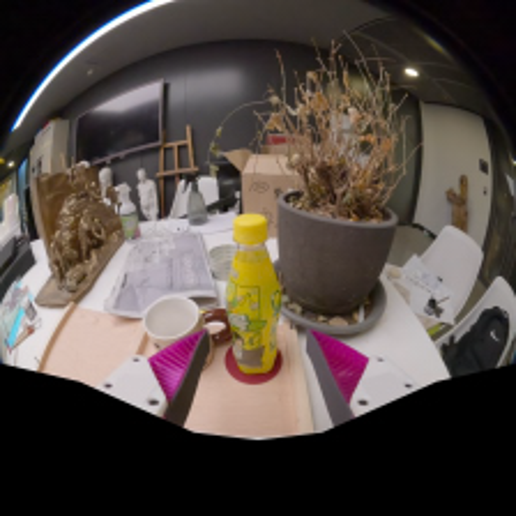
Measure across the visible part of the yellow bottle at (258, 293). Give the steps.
Physical size ≈ 5.3 cm
Opposite edges: (226, 293), (279, 293)
Size in pixels = 279 - 226 = 53 px
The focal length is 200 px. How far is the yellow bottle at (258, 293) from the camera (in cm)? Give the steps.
Distance = focal length · physical size / size in pixels = 200 · 5.3 / 53 = 20.0 cm
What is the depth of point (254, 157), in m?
0.63
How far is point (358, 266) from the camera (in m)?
0.28
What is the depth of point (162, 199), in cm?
222.2
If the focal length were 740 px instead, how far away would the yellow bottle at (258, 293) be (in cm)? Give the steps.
Distance = focal length · physical size / size in pixels = 740 · 5.3 / 53 = 74.0 cm
